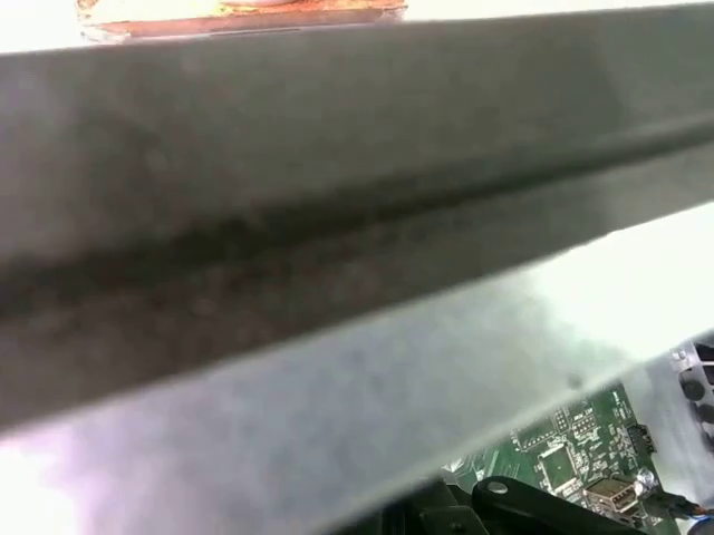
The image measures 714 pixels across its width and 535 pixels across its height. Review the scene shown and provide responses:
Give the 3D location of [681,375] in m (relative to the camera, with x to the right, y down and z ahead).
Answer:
(0.178, 0.056, 0.238)

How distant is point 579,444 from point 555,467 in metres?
0.02

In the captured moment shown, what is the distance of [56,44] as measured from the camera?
6.93 inches

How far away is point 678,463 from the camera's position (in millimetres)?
226

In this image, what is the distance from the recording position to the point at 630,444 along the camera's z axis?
202mm

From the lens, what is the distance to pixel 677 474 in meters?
0.22

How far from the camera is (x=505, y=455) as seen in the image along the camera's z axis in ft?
0.59

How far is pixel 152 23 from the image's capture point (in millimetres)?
188

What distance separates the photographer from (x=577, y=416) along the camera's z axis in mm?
196

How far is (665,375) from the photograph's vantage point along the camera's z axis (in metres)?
0.23

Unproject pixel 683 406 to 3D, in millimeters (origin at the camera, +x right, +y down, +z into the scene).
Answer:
(176, 72, 235)

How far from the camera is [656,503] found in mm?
196

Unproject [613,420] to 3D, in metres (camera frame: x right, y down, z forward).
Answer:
(0.119, 0.069, 0.202)
